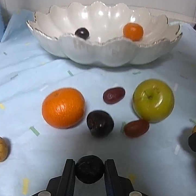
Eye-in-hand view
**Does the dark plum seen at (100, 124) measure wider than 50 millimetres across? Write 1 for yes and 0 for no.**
0

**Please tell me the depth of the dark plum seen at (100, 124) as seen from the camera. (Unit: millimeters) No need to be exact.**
Around 161 millimetres

